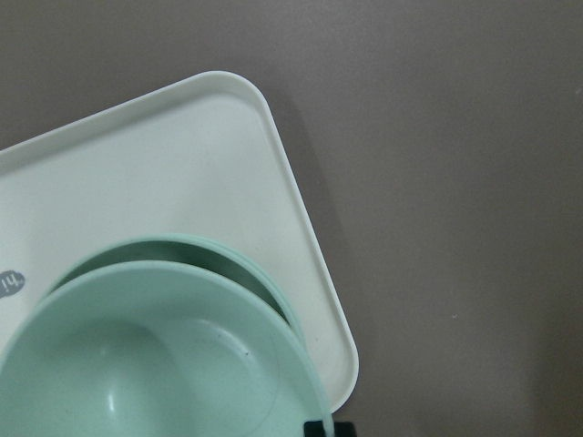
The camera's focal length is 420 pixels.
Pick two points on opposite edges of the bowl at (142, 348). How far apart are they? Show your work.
Real size ~ 12.9 cm
Opposite edges: (6, 349), (303, 349)
Apparent size = 303 - 6 = 297 px
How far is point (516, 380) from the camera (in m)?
0.254
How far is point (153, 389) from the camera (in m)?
0.213
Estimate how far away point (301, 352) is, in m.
0.201
